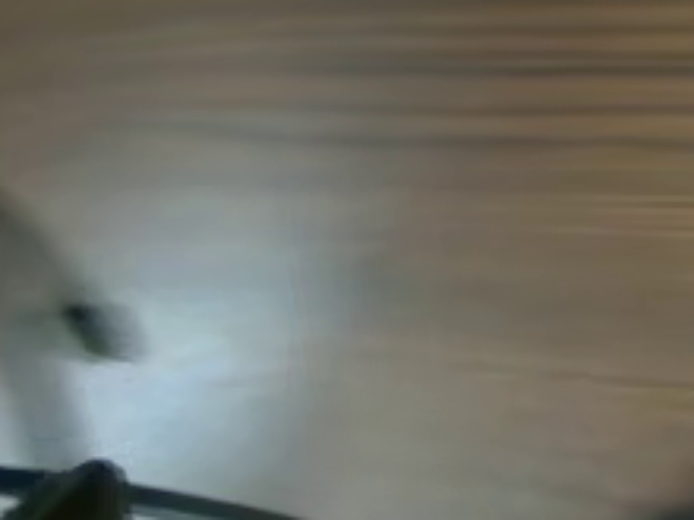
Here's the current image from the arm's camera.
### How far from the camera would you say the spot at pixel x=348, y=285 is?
31.6 centimeters

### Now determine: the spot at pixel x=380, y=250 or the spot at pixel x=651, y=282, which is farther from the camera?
the spot at pixel x=380, y=250

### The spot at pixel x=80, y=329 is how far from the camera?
38.6 centimeters

